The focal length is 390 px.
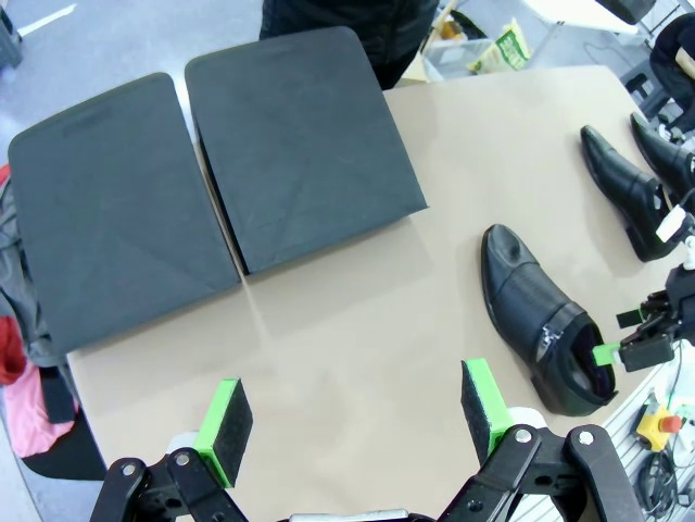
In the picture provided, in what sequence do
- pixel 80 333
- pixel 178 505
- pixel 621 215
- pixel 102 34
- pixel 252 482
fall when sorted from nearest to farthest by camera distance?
pixel 178 505, pixel 80 333, pixel 252 482, pixel 621 215, pixel 102 34

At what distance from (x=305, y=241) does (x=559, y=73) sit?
2.233ft

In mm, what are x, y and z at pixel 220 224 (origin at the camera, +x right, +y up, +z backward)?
(-140, 46, -407)

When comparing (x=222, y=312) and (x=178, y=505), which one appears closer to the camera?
(x=178, y=505)

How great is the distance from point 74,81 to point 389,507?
2.157m

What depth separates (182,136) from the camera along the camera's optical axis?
368mm

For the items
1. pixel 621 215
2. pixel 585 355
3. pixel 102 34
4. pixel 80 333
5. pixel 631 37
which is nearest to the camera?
pixel 80 333

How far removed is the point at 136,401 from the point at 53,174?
0.868ft

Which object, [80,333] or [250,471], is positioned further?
[250,471]

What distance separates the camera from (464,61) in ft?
5.946

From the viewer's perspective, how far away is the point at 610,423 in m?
0.618

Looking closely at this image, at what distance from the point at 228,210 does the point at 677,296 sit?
18.56 inches

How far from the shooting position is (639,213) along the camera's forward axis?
21.19 inches

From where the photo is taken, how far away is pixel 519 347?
451 millimetres

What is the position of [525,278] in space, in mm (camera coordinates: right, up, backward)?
(216, -15, -458)

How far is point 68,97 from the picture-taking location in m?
1.438

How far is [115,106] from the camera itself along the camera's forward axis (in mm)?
348

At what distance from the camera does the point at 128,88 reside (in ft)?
1.157

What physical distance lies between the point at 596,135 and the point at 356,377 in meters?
0.592

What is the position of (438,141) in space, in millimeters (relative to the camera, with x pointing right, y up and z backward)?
(129, 184, -552)

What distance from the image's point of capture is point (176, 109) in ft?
1.202

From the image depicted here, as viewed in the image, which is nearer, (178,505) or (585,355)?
(178,505)

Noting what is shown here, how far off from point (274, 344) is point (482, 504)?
0.376 metres
